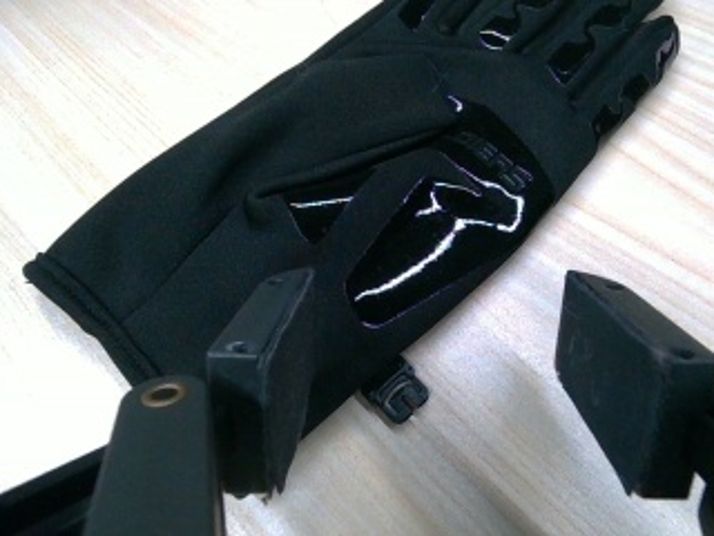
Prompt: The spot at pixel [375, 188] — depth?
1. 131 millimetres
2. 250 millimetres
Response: 1. 131 millimetres

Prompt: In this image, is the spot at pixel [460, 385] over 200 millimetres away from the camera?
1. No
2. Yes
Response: 1. No

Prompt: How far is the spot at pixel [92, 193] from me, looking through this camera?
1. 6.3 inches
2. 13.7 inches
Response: 1. 6.3 inches

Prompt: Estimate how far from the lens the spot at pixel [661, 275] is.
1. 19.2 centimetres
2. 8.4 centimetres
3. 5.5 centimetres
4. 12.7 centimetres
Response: 4. 12.7 centimetres

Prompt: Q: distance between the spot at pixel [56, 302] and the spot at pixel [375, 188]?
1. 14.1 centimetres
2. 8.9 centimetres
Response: 2. 8.9 centimetres

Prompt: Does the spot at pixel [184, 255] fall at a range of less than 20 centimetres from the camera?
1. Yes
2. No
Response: 1. Yes

